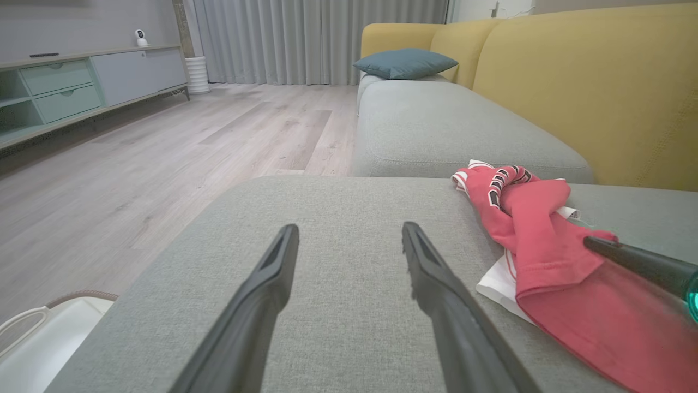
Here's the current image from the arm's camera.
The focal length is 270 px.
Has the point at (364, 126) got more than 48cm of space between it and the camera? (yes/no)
Yes
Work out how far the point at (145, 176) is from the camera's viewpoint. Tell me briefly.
Roughly 124.3cm.
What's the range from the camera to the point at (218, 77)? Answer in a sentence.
The camera is 349.6cm from the point at (218, 77).
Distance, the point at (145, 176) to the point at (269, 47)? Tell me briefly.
Close to 275.3cm.
